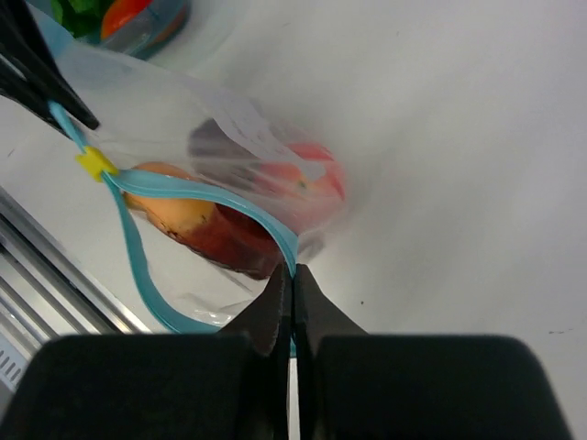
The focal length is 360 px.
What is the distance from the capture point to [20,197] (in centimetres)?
46.1

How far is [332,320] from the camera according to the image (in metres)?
0.087

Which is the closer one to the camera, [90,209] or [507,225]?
[507,225]

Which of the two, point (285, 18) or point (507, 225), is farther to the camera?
point (285, 18)

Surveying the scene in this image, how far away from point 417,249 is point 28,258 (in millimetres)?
478

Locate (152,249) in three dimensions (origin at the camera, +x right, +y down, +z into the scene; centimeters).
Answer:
(-17.4, 3.1, 43.2)

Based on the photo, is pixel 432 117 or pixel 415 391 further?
pixel 432 117

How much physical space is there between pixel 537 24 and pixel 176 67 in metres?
0.431

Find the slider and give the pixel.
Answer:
[94, 162]

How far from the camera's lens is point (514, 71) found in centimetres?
40.4

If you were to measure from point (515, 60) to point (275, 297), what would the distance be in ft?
1.465

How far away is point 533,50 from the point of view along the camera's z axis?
404 millimetres

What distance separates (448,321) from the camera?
388 mm

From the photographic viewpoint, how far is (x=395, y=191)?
1.335 feet

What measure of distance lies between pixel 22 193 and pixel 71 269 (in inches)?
4.85

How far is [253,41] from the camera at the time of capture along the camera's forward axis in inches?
17.48

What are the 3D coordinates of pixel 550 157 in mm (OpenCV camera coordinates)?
(279, -74, 391)

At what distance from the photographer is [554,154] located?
0.391 meters

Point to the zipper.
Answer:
(211, 197)
